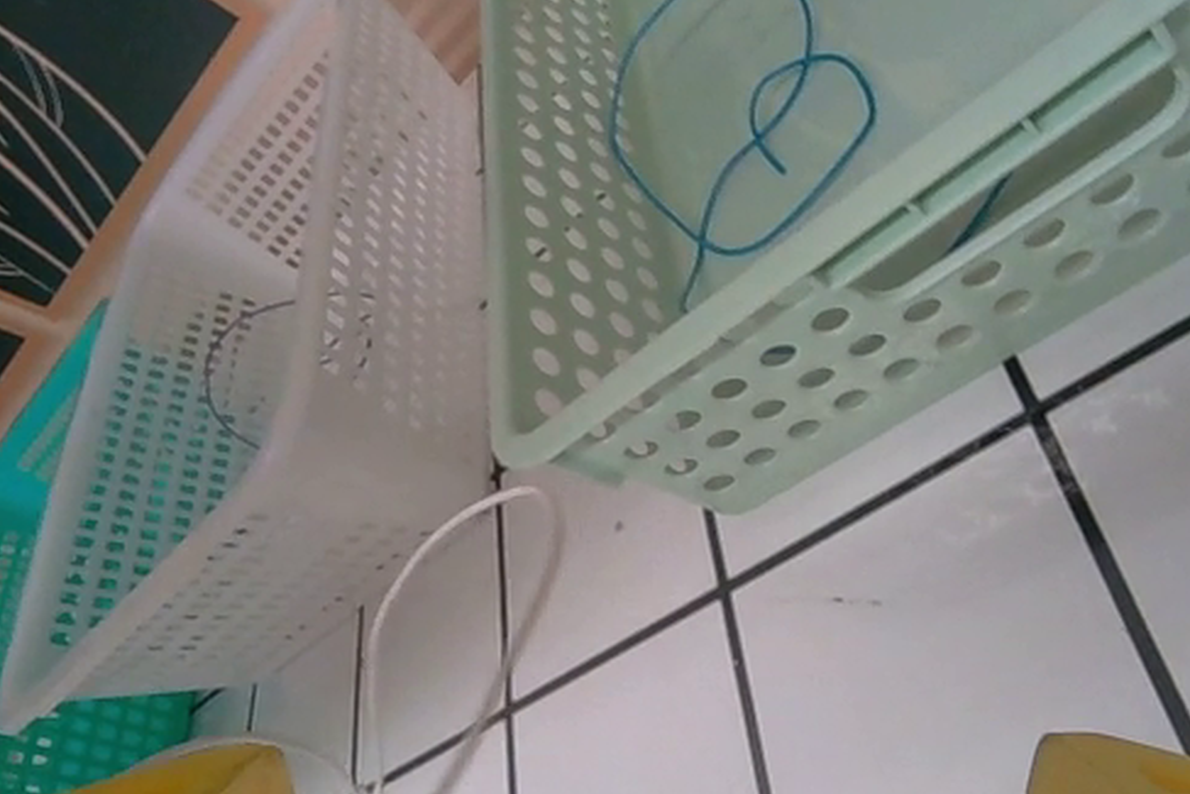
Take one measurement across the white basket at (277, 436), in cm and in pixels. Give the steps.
True size ≈ 33.1 cm
Edges: (204, 684), (412, 32)
Size in the image = sqrt((412 - 204)^2 + (684 - 32)^2) = 684 px
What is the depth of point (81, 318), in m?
0.745
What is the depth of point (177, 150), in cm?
64.1
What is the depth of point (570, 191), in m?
0.320
